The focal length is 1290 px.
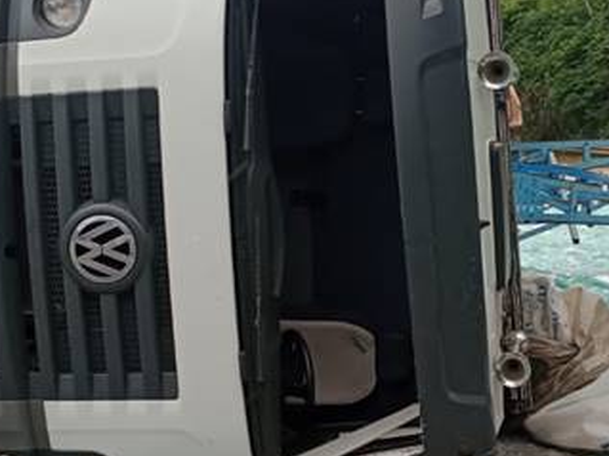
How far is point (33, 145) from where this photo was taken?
13.7 ft

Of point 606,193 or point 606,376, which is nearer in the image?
point 606,376

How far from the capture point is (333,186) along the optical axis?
579 cm

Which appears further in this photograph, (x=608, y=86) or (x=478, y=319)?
(x=608, y=86)

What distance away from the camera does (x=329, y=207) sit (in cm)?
580

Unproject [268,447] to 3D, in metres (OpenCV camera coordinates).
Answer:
(-0.12, 0.74, 4.31)

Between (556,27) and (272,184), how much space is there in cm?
3592

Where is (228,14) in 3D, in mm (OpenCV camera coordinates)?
(-239, -675, 4159)

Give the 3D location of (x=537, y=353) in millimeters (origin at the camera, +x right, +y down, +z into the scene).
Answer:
(1060, 572, 5778)

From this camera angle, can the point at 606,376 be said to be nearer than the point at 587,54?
Yes

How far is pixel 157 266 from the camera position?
4.15 m

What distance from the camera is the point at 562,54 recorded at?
36.6 m

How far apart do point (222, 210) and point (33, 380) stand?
86 centimetres

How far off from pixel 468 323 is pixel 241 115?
0.99 metres

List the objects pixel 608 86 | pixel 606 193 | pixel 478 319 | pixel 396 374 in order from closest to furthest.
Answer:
pixel 478 319
pixel 396 374
pixel 606 193
pixel 608 86

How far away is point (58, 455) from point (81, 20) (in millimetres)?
1419

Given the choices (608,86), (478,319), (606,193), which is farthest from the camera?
(608,86)

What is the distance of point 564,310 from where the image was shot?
6.11m

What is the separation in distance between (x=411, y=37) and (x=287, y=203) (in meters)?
1.79

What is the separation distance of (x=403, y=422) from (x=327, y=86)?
1634mm

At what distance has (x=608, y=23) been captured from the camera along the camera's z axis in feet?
117

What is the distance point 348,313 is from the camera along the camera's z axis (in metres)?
5.79

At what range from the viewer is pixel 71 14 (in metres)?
4.20
